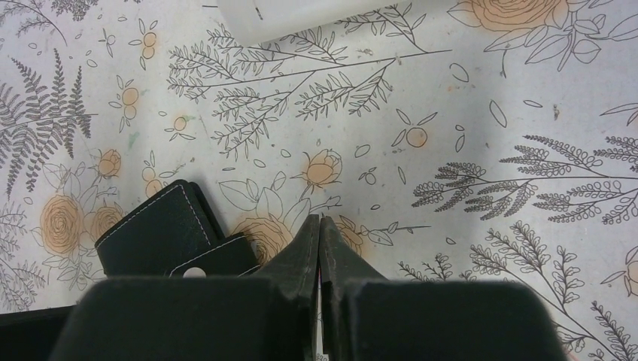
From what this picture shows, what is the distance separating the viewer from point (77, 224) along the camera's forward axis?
20.8cm

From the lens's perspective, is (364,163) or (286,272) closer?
(286,272)

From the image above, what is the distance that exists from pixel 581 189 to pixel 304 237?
112 mm

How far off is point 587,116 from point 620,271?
6.1 centimetres

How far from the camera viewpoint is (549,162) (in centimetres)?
13.2

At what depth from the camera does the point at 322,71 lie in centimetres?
16.2

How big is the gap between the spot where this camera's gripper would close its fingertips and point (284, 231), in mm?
25

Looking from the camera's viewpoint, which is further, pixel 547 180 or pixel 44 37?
pixel 44 37

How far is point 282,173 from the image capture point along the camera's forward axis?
0.167 m

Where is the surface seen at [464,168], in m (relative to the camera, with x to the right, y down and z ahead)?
(0.062, -0.007, 0.141)

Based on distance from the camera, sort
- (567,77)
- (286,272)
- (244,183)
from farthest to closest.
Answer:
1. (244,183)
2. (567,77)
3. (286,272)

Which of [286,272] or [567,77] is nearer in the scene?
[286,272]

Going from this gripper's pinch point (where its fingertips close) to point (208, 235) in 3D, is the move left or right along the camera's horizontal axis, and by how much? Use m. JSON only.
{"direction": "left", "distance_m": 0.055}

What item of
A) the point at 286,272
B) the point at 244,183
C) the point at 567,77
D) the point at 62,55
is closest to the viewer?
the point at 286,272

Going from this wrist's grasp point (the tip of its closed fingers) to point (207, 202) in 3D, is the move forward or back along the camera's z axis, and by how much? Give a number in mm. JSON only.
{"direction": "forward", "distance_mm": 26}

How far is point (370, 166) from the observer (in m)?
0.154

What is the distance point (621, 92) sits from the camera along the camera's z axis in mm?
125

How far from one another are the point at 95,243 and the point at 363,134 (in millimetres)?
162

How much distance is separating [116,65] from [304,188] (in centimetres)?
14.8

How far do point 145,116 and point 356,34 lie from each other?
0.132 metres

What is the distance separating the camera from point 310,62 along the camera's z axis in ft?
0.539

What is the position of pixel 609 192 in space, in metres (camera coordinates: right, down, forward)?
(0.112, 0.003, 0.126)

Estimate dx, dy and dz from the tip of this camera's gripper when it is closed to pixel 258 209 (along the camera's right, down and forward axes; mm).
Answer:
(-32, -5, 21)

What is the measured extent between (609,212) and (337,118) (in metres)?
0.118

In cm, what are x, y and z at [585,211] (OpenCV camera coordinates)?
(10.5, 1.1, 12.8)

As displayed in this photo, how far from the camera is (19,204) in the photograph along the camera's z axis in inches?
8.87

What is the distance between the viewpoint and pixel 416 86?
5.85 inches
